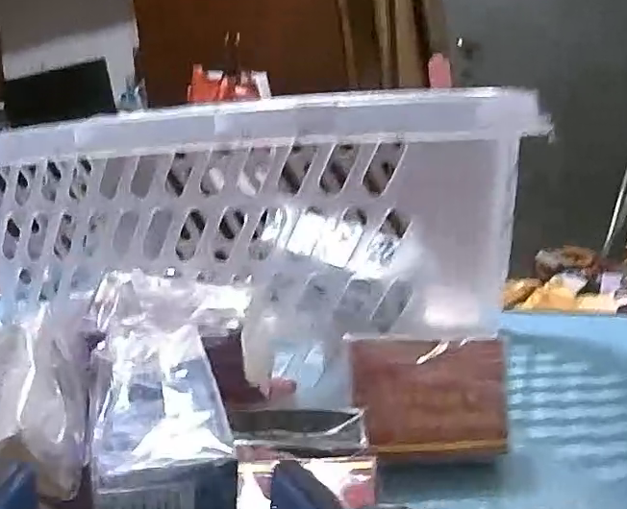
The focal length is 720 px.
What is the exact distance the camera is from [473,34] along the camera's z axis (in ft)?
8.260

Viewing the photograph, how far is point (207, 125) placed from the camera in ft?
0.855

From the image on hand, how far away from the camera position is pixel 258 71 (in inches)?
96.85

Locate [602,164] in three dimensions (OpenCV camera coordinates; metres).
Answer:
(1.073, -0.337, 2.483)

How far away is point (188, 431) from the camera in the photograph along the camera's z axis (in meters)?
0.140

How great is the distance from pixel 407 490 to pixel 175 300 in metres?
0.106

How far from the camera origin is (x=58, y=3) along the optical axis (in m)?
3.135

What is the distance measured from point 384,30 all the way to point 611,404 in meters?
2.489

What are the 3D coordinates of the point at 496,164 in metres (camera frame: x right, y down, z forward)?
(0.067, -0.033, 0.254)

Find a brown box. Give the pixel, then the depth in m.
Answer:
(428, 399), 0.240 m

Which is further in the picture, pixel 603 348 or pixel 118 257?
pixel 603 348

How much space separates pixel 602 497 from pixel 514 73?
8.193ft

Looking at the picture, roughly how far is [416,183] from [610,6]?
2.530 metres

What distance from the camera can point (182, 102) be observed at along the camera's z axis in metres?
2.566

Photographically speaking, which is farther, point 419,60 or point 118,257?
point 419,60

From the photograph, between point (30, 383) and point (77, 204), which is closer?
point (30, 383)

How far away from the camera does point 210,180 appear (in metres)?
0.274

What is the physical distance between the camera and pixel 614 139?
245.8cm
